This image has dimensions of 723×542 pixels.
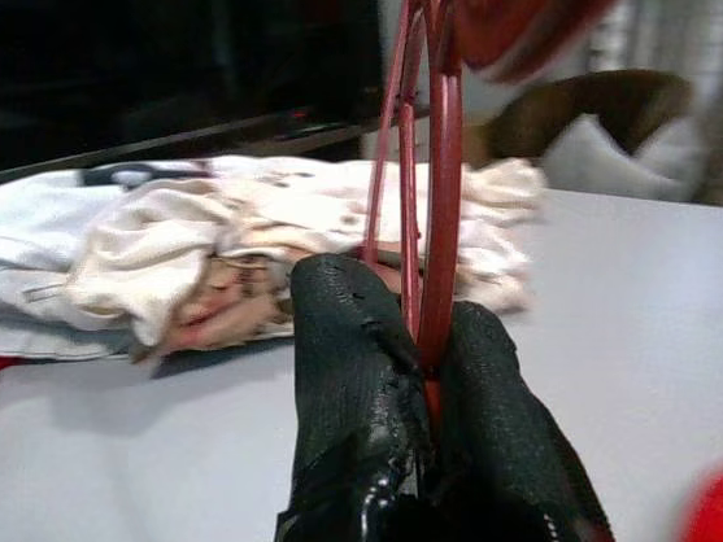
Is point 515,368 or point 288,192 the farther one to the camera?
point 288,192

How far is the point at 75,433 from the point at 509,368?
0.32m

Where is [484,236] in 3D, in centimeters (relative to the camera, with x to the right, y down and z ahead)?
(10.8, -3.0, 45.7)

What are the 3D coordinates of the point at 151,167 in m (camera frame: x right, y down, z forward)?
(-0.185, -0.090, 0.465)

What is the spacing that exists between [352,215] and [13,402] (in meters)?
0.27

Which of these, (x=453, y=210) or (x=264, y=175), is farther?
(x=264, y=175)

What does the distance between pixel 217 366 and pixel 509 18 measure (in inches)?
13.05

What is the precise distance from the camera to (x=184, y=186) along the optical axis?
0.40 m

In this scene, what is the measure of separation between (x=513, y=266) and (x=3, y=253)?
38.2cm

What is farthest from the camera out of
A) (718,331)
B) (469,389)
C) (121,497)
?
(718,331)

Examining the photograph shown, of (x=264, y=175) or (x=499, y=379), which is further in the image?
(x=264, y=175)

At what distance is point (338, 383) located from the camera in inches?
2.54

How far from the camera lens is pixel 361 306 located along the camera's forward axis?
0.08 m

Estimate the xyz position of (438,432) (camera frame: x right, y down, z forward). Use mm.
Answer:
(10, 21, 68)

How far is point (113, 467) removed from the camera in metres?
0.28

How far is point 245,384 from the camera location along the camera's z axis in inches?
13.06

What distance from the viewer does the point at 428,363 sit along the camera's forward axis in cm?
7.8

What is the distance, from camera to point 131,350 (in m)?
0.36

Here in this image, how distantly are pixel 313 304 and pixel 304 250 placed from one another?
28.9 centimetres

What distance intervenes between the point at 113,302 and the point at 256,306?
0.09m

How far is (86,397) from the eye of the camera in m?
0.35

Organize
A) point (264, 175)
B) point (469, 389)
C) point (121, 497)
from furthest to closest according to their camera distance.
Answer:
point (264, 175) → point (121, 497) → point (469, 389)

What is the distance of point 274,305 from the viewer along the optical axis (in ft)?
1.17
